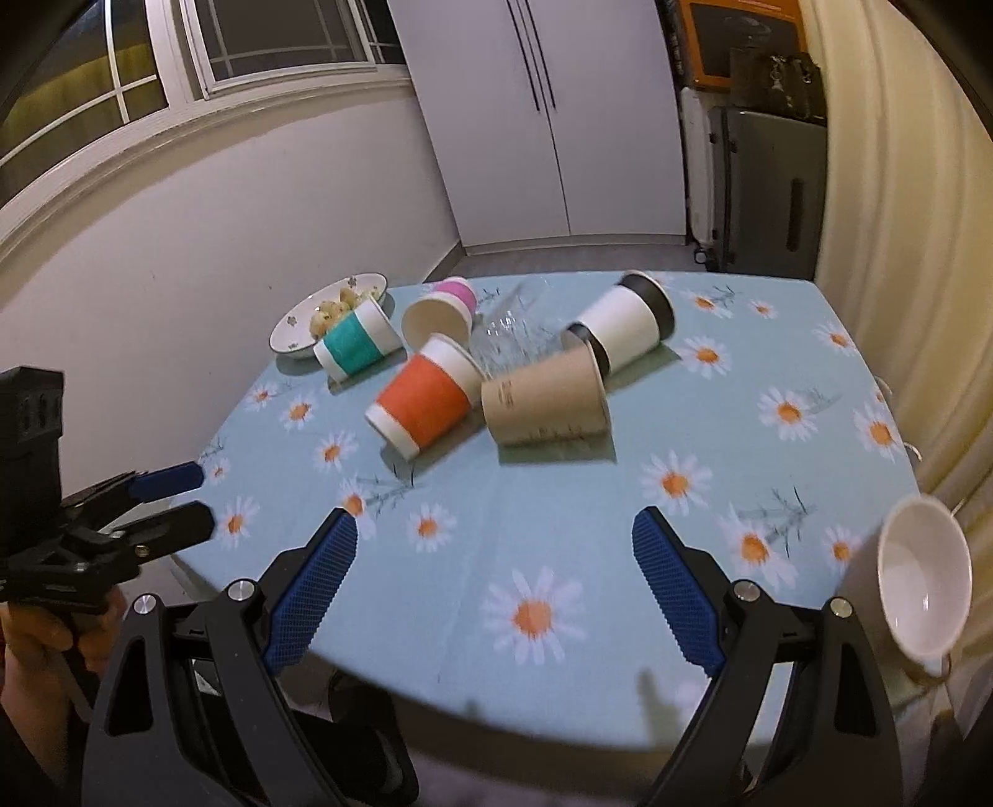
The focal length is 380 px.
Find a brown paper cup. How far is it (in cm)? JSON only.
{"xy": [553, 399], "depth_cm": 26.3}
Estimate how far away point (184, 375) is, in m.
0.585
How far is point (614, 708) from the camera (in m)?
0.156
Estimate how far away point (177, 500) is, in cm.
35.8
